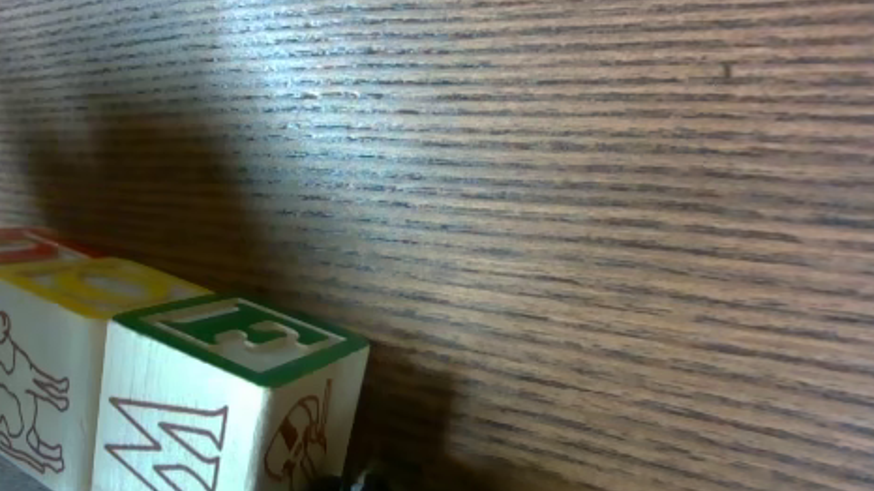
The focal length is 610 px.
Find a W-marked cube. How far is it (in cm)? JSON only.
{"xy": [231, 386], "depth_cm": 7.4}
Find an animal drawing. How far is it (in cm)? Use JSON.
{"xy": [27, 385], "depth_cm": 9.0}
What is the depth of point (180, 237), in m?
0.113
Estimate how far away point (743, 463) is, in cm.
7.3
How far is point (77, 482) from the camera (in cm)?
8.7
